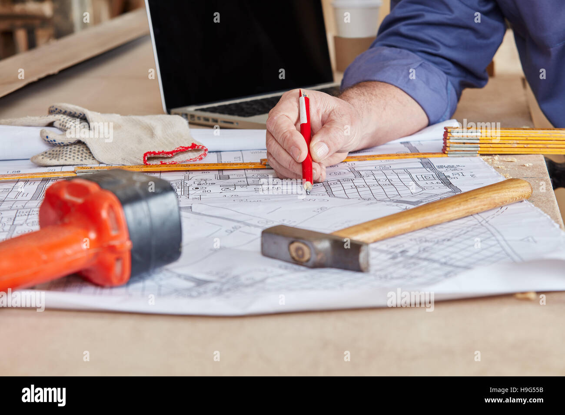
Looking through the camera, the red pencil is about 1.09 m away.
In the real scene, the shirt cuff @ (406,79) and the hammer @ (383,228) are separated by 0.50 m, point to point.
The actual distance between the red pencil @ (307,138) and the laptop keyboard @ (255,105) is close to 0.40 m.
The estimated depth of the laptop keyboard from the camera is 1.47 m.
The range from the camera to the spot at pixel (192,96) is 1.45 m.
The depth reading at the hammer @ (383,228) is 0.89 m.
